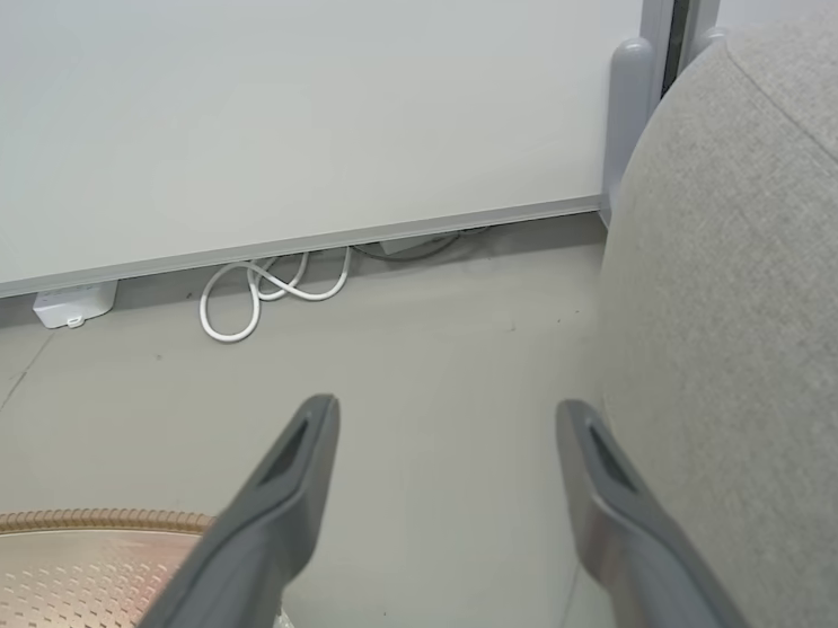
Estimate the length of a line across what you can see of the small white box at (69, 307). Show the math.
Real size ≈ 9.9 cm
Edges: (35, 313), (114, 300)
Size in the image = sqrt((114 - 35)^2 + (313 - 300)^2) = 80 px
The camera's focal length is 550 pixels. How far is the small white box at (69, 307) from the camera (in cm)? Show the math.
Distance from the camera = focal length * real size / size in the image = 550 * 9.9 / 80 = 68.1 cm
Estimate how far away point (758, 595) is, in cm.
17.3
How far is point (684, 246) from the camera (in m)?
0.23
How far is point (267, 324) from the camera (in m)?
0.68
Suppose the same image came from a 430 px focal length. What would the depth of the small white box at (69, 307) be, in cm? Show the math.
Distance from the camera = focal length * real size / size in the image = 430 * 9.9 / 80 = 53.2 cm
